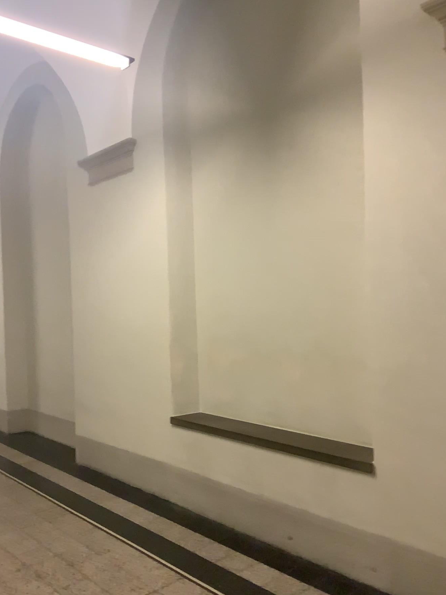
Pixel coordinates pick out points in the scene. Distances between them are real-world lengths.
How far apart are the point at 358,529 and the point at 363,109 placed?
2368mm

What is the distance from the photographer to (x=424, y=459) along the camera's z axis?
274cm

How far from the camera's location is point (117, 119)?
4.83 m

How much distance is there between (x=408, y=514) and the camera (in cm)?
281

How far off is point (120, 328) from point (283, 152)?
2.20 metres

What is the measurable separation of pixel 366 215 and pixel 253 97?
151 centimetres

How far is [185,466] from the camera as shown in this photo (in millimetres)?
4217

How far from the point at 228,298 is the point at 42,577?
2.24 meters

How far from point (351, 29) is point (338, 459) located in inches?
103

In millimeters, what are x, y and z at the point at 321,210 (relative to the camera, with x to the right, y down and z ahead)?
(644, -573, 3509)

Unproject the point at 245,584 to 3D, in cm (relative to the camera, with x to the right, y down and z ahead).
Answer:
(13, 161, 298)

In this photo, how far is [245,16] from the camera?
3950 millimetres

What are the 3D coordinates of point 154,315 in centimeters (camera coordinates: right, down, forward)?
(-56, 15, 438)

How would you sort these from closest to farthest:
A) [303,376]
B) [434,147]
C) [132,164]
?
1. [434,147]
2. [303,376]
3. [132,164]

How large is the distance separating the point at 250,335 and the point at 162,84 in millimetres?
2178

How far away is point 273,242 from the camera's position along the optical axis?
3814mm

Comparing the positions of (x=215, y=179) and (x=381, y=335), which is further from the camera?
(x=215, y=179)

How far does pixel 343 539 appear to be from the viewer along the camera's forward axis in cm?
311

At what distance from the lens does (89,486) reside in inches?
182

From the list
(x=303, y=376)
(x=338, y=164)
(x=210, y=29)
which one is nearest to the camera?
(x=338, y=164)

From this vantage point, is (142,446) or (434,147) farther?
(142,446)

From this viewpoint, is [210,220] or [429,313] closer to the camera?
[429,313]

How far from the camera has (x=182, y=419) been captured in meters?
4.22
